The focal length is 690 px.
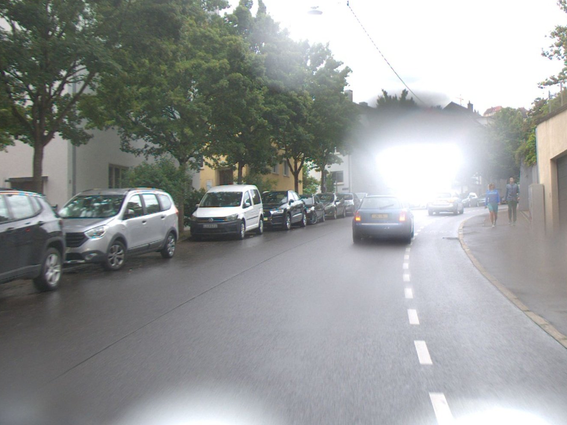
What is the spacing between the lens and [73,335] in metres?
7.73

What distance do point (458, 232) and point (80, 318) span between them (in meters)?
17.4

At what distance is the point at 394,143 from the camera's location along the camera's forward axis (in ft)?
205

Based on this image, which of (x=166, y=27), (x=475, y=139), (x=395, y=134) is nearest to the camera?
(x=166, y=27)

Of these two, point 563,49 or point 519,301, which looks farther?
point 563,49

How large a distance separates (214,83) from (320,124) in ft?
49.7

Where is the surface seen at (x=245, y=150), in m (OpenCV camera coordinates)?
(-1.69, -2.65, 31.25)

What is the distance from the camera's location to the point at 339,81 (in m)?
41.7

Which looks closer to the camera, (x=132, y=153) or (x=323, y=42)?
(x=132, y=153)

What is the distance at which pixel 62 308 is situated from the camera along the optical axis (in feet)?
31.7

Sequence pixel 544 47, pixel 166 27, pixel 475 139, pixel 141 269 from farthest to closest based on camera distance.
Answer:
pixel 475 139
pixel 544 47
pixel 166 27
pixel 141 269

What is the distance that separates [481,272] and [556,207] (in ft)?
19.7

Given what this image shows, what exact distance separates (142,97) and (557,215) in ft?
46.2

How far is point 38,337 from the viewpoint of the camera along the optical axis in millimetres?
7684

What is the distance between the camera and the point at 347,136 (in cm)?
4123

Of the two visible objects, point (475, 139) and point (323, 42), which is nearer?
point (323, 42)

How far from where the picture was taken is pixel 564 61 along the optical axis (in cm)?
3983

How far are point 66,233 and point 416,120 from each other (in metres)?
54.7

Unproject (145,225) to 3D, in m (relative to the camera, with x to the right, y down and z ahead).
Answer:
(-3.13, 0.27, 16.17)

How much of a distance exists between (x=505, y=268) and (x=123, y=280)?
7290 mm

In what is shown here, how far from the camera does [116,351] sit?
6825 millimetres

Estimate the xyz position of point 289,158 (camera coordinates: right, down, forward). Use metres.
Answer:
(0.35, -3.14, 42.37)

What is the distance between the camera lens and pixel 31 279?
36.6ft
